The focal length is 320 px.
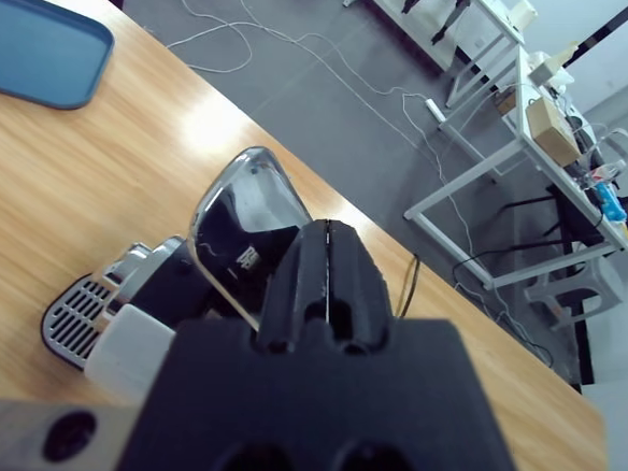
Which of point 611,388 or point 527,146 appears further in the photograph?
point 611,388

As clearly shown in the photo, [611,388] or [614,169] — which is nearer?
[614,169]

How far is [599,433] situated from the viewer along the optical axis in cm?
65.4

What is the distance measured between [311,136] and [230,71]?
0.533 metres

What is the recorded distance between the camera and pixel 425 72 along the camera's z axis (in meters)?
3.113

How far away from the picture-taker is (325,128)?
1909 mm

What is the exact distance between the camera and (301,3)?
95.44 inches

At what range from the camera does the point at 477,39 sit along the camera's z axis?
353.3cm

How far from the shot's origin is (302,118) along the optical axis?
72.46 inches

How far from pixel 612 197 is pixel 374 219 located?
1.079 m

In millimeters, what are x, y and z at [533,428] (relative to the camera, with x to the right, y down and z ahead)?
(392, 344, 550)

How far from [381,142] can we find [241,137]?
182.6 cm

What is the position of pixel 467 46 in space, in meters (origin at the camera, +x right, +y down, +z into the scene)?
(1.715, -2.113, 3.615)

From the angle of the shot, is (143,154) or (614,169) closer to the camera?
(143,154)

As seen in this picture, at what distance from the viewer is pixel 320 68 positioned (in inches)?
85.56

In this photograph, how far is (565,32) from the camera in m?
3.335

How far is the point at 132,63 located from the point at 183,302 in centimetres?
43.7

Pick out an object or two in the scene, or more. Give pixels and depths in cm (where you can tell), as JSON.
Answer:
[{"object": "coffee machine", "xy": [231, 230]}, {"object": "blue tray", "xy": [27, 42], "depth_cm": 37.1}, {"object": "wooden table", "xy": [59, 176], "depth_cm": 33.1}]
